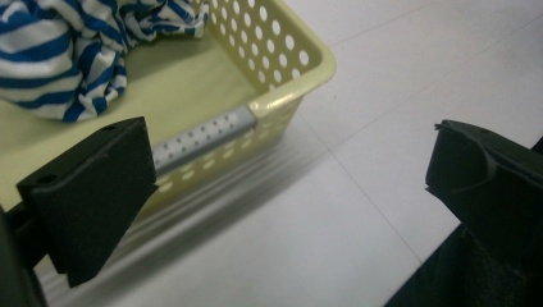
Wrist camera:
how far away is pixel x=315, y=149 from the camera in this shot
Tell me briefly.

About 22.8 centimetres from the camera.

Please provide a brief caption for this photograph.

Gripper beside a laundry-style basket

How far is the striped cloth at x=69, y=58 from me, looking through this camera? Answer in a sentence.

The depth is 17.3 centimetres.

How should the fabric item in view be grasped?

Pinch a raised fold gently.

Quick one: depth of pixel x=132, y=17? Tell me briefly.

Somewhere near 20.1 centimetres.

Pixel x=226, y=266 — depth? Answer in a sentence.

The depth is 17.7 centimetres.

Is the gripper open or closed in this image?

It is open.

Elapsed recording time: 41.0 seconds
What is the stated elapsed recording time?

The stated elapsed recording time is 41.0 seconds.

